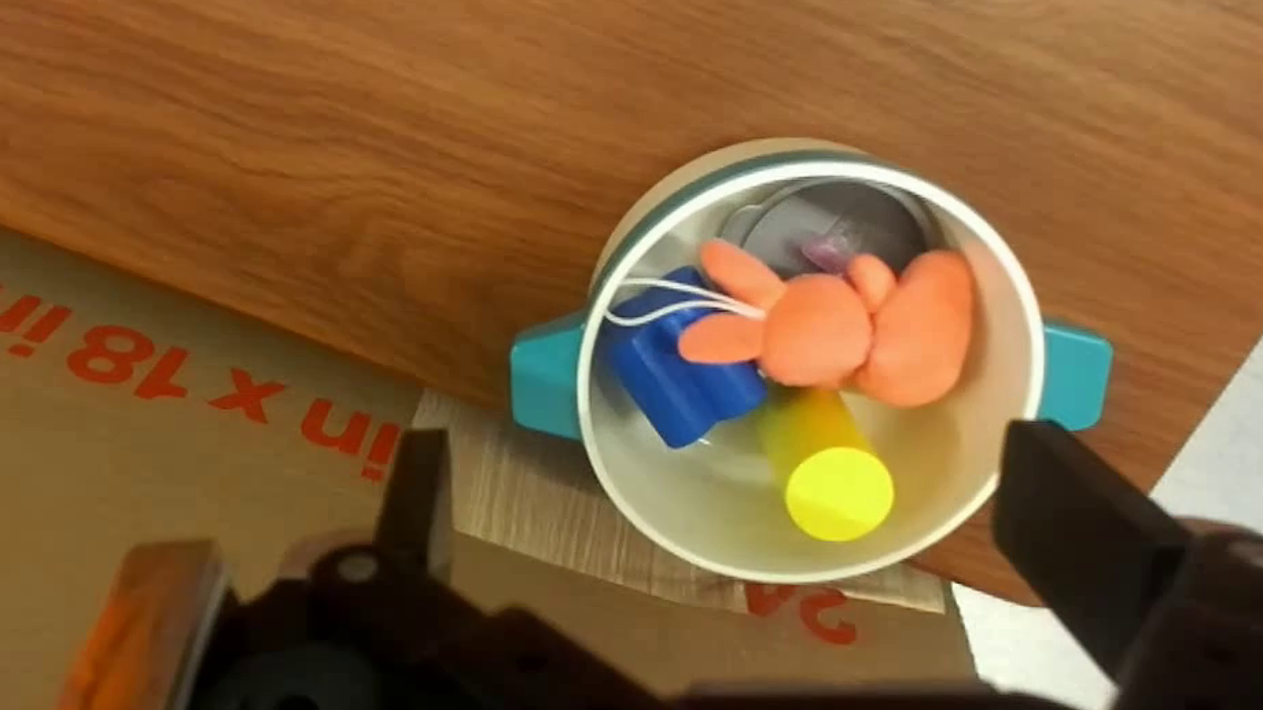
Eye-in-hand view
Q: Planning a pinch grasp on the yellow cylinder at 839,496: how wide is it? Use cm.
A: 2.8 centimeters
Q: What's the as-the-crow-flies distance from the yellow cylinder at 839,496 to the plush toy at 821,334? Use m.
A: 0.046 meters
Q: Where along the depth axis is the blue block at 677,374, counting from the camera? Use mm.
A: 298 millimeters
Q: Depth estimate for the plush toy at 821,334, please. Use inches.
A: 11.3 inches
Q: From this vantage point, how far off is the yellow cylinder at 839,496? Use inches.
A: 11.0 inches
